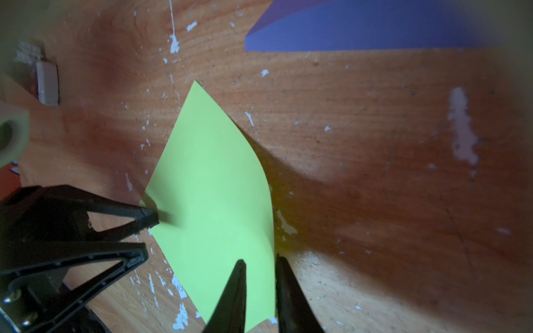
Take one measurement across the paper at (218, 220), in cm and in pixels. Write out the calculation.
Real size ≈ 14.8 cm
Opposite edges: (170, 135), (272, 316)
Size in the image = √((272 - 170)² + (316 - 135)²) = 208 px
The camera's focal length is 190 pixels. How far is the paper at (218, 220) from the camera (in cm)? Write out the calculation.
Depth = focal length × real size / size in the image = 190 × 14.8 / 208 = 13.5 cm
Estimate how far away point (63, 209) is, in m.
0.138
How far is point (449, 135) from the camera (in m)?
0.074
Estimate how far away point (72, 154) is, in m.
0.266
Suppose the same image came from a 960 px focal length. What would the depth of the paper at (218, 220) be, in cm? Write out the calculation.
Depth = focal length × real size / size in the image = 960 × 14.8 / 208 = 68.3 cm
